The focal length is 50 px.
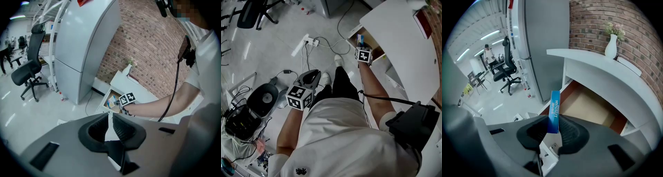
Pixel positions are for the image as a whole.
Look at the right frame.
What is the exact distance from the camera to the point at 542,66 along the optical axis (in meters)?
0.510

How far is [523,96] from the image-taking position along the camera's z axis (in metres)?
1.038

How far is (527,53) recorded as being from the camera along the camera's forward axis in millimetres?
347

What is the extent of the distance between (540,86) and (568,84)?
484 millimetres

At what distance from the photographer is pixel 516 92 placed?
113.5 centimetres

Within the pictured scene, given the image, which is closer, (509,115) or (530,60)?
(530,60)

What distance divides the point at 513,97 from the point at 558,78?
1.092 m

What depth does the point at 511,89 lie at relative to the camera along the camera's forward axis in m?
1.209

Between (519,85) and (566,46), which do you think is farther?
(519,85)

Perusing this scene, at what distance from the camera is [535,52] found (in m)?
0.388

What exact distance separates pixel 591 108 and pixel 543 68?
1.751ft

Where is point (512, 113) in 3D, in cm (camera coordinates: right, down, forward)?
(-74.4, 45.8, 75.9)

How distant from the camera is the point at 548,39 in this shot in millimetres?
386

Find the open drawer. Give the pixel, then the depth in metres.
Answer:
(590, 107), 0.229 metres

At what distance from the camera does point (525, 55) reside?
0.349 metres

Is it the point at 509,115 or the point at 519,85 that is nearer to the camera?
the point at 509,115

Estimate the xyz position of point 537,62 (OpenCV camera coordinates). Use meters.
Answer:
(-0.153, -0.238, 0.451)

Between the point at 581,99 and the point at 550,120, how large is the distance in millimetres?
224
